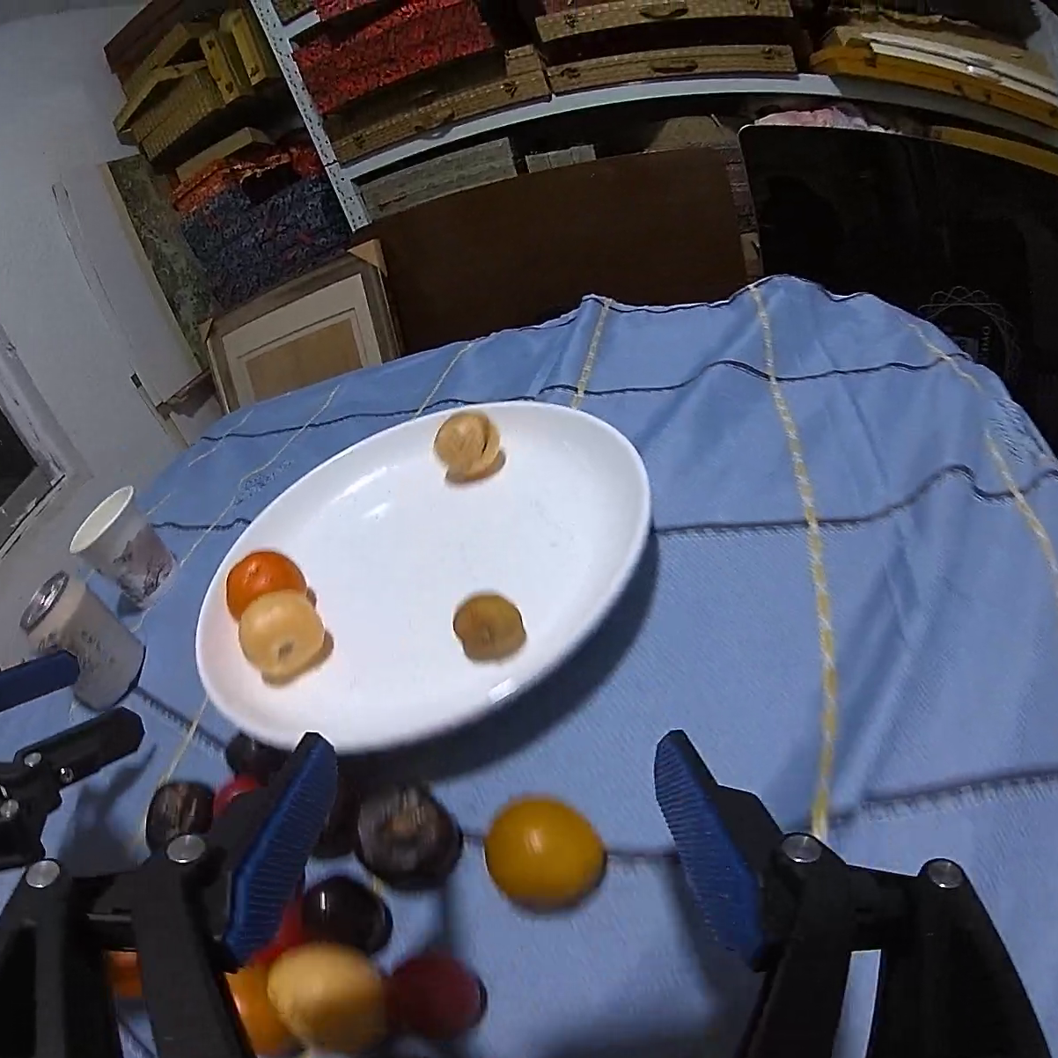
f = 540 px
Operator: If crop_x is updated from the small brown fruit near column 486, row 621's center x to the small brownish-yellow fruit near column 325, row 991's center x, does the crop move toward the left or right?
Robot: Left
Operator: If a zoomed-in crop is centered on the paper cup near column 114, row 538 and I want it on the small brown fruit near column 486, row 621 instead, which way do I slide the crop, right or left?
Robot: Right
Operator: Would a stick that only spans the distance from the camera to the small brownish-yellow fruit near column 325, row 991 be long enough to touch the paper cup near column 114, row 538 from the camera?
Robot: No
Operator: If a cord tied at the lens exactly reached the paper cup near column 114, row 538, would it be too short for the small brownish-yellow fruit near column 325, row 991?
Robot: No
Operator: After rotating the image 360 degrees, does the small brownish-yellow fruit near column 325, row 991 appear to the left of the paper cup near column 114, row 538?
Robot: No
